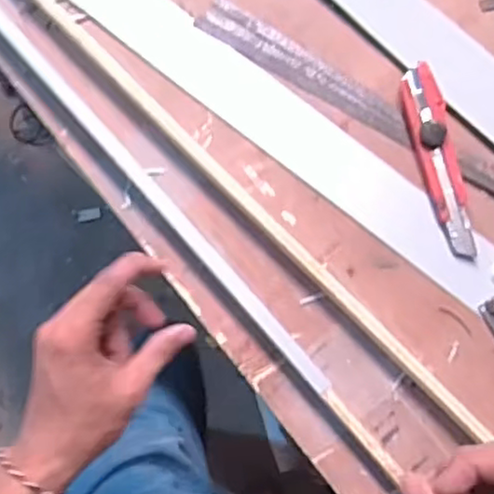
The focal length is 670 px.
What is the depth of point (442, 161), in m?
0.557
